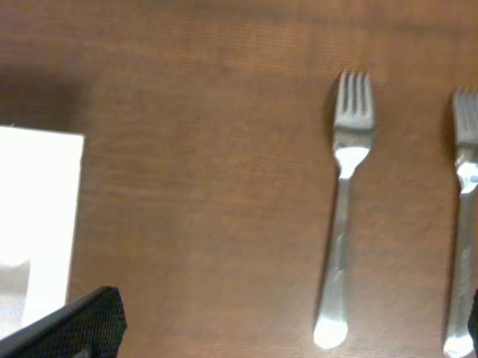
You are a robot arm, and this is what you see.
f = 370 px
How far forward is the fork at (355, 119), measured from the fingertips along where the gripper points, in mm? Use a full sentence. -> The fingertips would draw level with the fork at (355, 119) after a forward move of 171mm.
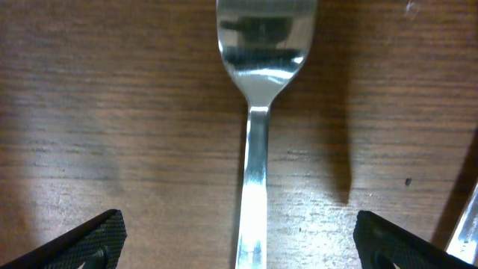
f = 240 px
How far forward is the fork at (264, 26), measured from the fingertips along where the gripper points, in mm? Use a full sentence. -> The fingertips would draw level with the fork at (264, 26) after a forward move of 7mm.
